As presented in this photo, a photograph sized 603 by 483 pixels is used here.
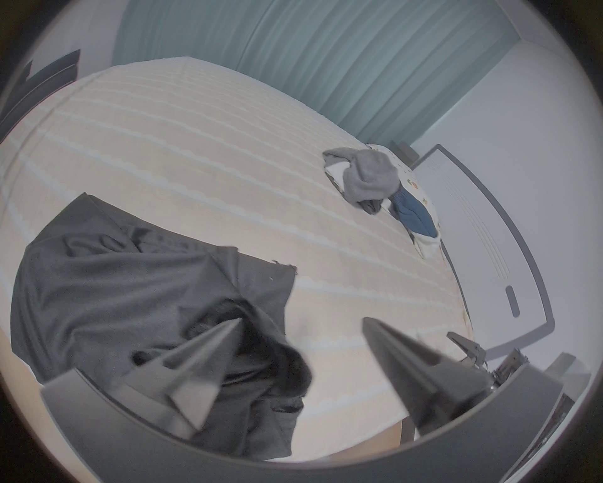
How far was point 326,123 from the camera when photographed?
0.828 metres

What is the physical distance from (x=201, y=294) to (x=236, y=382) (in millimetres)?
87

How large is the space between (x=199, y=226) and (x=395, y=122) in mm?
1788

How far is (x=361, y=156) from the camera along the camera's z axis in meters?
0.394

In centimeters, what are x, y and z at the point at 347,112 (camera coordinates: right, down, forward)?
(40.3, -111.9, 115.3)

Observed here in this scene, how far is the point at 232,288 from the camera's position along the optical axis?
0.148 metres

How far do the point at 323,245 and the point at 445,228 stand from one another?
3.219 ft

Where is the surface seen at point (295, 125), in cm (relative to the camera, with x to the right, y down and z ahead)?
(-2.0, -41.7, 51.0)

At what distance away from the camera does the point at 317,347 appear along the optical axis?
17.6 centimetres

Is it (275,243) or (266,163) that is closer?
(275,243)

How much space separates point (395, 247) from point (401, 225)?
0.174 m

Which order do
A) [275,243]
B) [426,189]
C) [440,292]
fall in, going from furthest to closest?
[426,189] → [440,292] → [275,243]

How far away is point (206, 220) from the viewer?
0.593ft

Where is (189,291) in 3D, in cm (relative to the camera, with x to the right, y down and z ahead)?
(-10.0, 4.4, 12.7)

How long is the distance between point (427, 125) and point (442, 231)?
1143 mm

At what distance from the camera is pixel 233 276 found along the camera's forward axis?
0.498ft

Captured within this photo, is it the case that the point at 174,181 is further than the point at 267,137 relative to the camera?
No

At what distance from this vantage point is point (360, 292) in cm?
26.0

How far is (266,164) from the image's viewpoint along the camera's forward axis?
0.297 meters

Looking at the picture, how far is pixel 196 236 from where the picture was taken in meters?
0.165

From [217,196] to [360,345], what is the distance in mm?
293

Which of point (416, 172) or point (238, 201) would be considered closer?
point (238, 201)

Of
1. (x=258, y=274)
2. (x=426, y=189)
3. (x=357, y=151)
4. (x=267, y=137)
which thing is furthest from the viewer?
(x=426, y=189)
